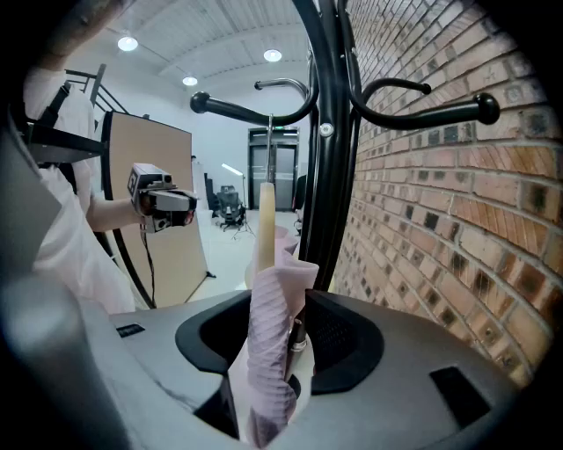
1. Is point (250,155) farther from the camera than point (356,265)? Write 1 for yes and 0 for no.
1
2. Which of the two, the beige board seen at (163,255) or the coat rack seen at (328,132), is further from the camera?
the beige board
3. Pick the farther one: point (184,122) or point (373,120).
point (184,122)
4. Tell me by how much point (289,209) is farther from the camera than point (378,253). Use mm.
4702 mm
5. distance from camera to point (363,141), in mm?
688 mm
